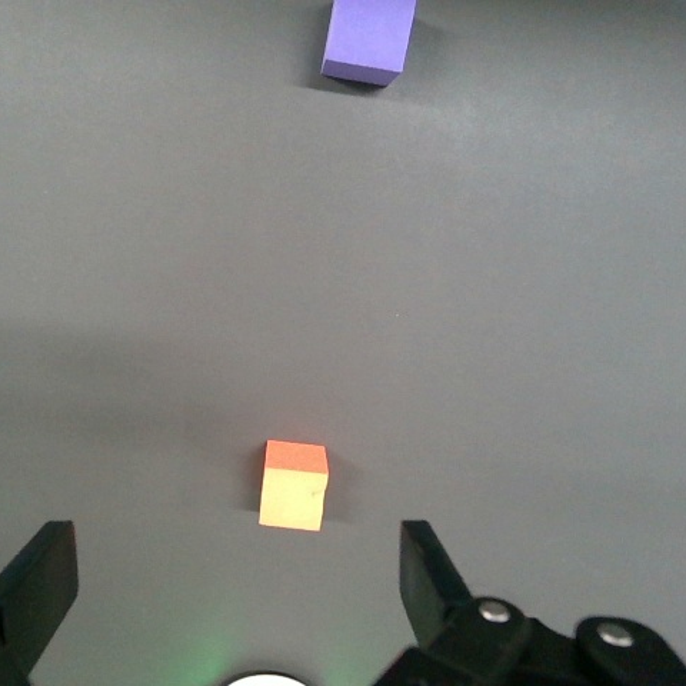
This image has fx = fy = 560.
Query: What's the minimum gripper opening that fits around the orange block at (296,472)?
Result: About 58 millimeters.
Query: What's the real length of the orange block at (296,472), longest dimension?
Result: About 84 millimeters.
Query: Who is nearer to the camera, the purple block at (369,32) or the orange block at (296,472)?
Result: The purple block.
